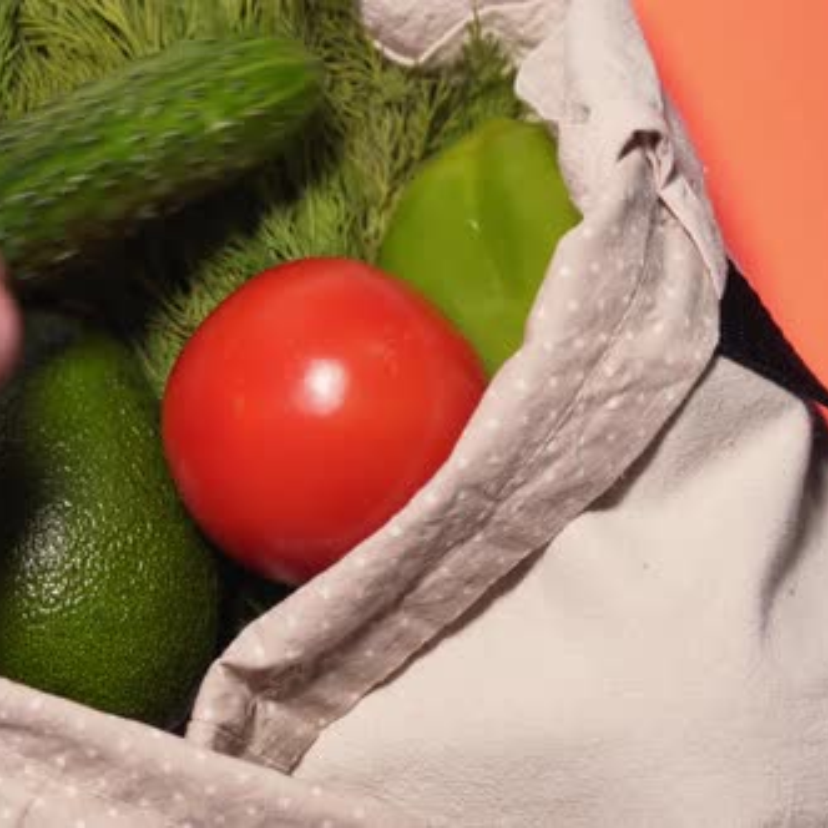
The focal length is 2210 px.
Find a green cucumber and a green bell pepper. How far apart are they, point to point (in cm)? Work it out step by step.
Green cucumber: pixel (103, 158), depth ≈ 50.5 cm
Green bell pepper: pixel (482, 230), depth ≈ 54.5 cm
Difference across the image ≈ 9.2 cm
Depth difference = 54.5 - 50.5 = 4.0 cm
Distance = sqrt(difference across the image^2 + depth difference^2) = sqrt(9.2^2 + 4.0^2) = 10.0 cm
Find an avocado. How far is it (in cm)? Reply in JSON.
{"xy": [68, 534], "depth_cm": 50.5}
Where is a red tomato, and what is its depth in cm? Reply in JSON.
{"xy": [312, 412], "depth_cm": 50.5}
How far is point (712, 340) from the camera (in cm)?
49.1
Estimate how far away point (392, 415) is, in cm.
50.1
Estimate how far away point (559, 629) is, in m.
0.486
